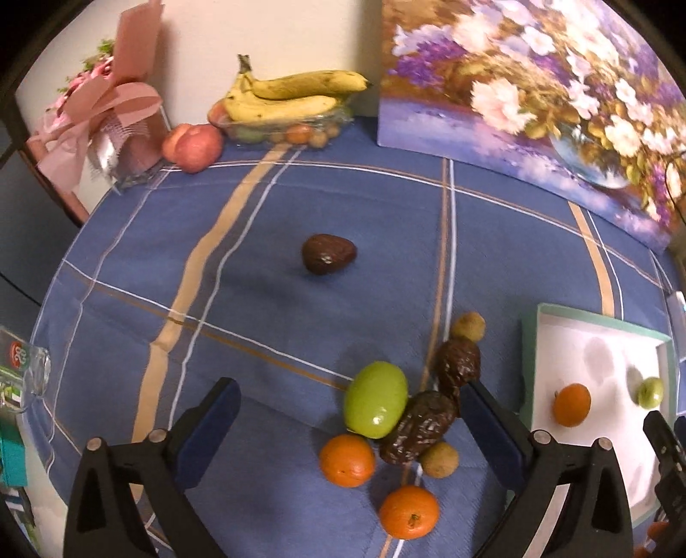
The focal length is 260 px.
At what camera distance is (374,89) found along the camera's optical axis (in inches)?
12.15

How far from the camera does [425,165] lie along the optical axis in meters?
0.28

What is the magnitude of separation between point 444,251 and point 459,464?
17.9cm

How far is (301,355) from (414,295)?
0.333 ft

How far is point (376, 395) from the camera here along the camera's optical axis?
0.15 m

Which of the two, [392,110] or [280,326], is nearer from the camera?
[280,326]

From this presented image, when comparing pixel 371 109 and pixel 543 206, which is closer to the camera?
pixel 543 206

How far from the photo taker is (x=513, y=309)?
199 mm

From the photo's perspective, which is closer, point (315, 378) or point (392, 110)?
point (315, 378)

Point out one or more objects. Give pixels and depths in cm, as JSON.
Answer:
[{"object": "blue plaid tablecloth", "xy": [266, 300], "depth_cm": 21.4}]

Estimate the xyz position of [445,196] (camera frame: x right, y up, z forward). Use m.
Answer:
(0.108, 0.115, 0.257)

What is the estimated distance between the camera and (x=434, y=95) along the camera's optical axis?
23.2 centimetres

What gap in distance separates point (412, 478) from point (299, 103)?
0.41 m

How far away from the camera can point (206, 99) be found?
1.114 feet

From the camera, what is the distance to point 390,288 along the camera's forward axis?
21.3 centimetres

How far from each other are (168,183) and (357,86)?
313 millimetres

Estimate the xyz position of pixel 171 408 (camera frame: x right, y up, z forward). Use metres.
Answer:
(-0.149, -0.091, 0.175)

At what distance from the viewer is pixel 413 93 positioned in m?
0.24
